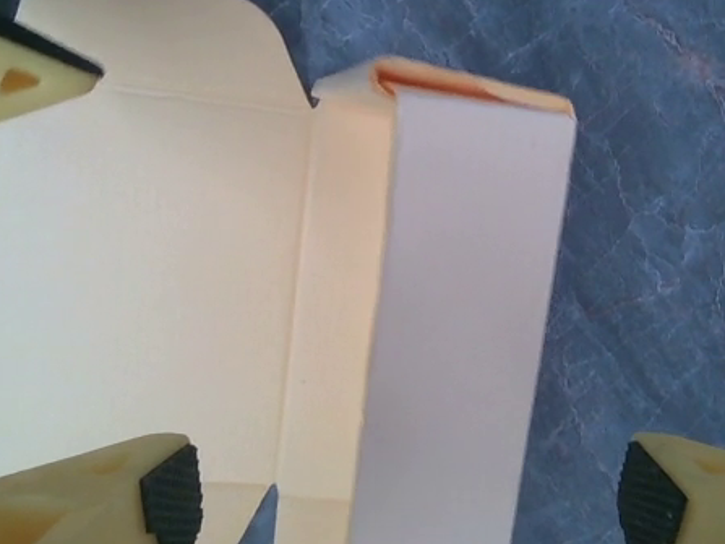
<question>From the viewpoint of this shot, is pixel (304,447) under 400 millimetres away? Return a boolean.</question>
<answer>true</answer>
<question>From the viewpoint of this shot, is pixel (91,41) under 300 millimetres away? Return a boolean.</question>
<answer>true</answer>
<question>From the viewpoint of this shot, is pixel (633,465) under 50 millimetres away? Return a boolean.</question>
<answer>false</answer>
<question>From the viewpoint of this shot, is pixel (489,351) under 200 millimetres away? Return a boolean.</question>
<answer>true</answer>
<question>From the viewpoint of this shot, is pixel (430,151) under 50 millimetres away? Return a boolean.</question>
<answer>false</answer>
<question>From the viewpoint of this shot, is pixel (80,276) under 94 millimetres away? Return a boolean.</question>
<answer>false</answer>
